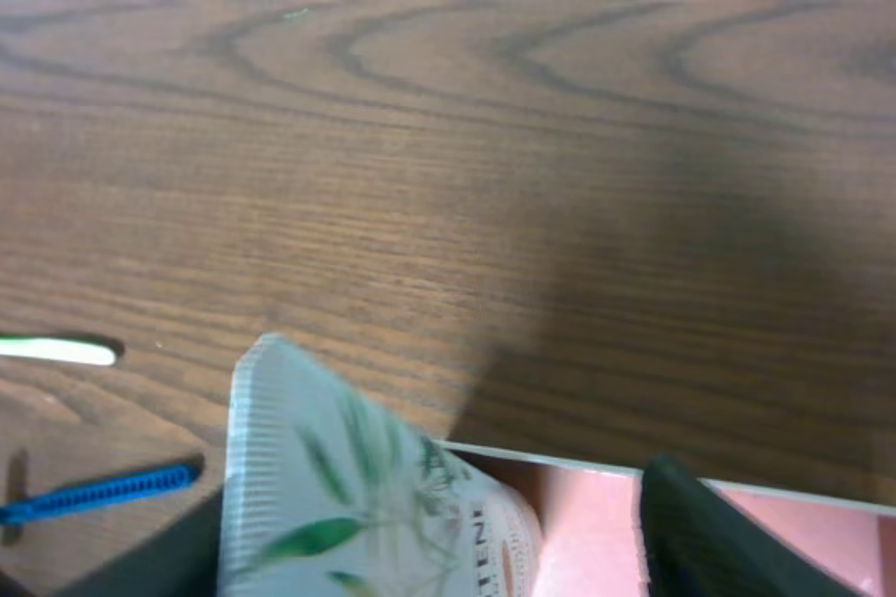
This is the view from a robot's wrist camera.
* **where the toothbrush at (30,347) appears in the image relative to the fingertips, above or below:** Above
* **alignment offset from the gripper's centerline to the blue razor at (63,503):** Left: 20.7 centimetres; down: 13.7 centimetres
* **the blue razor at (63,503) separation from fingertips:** 28.0 centimetres
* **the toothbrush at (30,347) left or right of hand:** Left
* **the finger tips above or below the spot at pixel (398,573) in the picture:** Above
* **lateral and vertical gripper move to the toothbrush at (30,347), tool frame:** Left: 25.1 centimetres; down: 8.1 centimetres
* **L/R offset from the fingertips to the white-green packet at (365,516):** Left: 1.5 centimetres
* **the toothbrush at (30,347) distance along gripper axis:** 19.0 centimetres
